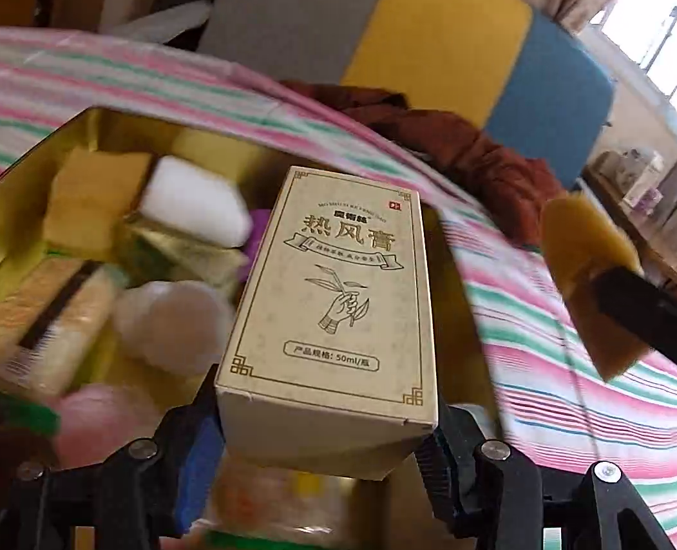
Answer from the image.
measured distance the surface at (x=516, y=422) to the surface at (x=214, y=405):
0.231 m
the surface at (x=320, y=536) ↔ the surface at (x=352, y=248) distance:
0.107 m
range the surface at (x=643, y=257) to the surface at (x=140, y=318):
1.258 m
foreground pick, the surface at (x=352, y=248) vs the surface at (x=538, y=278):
The surface at (x=352, y=248)
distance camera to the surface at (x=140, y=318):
0.156 m
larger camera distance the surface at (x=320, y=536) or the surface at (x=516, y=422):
The surface at (x=516, y=422)
